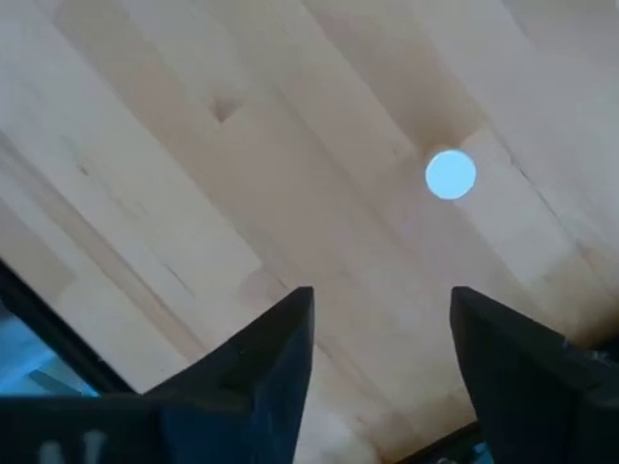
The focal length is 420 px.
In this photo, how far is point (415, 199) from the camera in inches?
11.18

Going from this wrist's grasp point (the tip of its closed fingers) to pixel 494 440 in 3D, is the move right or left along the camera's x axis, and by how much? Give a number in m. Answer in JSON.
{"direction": "right", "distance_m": 0.020}

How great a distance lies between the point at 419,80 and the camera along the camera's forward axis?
0.26 m

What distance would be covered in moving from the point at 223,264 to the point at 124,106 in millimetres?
135

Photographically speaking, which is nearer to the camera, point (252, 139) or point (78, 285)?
point (252, 139)

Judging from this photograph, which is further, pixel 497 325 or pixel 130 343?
pixel 130 343

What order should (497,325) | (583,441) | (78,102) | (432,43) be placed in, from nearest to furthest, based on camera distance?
(583,441) < (497,325) < (432,43) < (78,102)

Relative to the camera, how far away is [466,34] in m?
0.25

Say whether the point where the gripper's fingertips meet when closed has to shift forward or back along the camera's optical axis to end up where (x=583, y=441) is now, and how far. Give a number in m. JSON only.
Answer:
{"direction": "back", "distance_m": 0.050}

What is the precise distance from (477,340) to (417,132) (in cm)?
20.2

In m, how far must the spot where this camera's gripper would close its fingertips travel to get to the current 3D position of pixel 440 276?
0.20

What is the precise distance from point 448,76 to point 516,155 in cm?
6.8

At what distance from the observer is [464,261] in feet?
0.95

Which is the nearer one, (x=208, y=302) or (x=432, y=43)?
(x=432, y=43)

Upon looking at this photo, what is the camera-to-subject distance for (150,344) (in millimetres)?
372

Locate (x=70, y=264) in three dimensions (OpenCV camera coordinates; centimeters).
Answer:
(-19.7, 2.7, 36.5)

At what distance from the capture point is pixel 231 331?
0.35 meters

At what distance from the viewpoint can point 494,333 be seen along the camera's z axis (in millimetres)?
82

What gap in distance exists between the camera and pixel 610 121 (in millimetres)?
242

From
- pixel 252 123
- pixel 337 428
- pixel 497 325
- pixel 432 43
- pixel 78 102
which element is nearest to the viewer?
pixel 497 325

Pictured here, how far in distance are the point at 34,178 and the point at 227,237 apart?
0.533 ft

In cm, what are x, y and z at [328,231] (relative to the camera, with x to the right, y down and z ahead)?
(1.4, -0.1, 30.5)

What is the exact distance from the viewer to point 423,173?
0.28 metres

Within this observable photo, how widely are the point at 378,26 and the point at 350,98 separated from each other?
0.154 ft

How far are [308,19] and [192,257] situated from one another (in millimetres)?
192

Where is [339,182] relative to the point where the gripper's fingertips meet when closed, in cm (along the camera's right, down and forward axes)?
(0.2, -5.3, 18.4)

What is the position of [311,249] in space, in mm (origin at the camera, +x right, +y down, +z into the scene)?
(2, 13, 312)
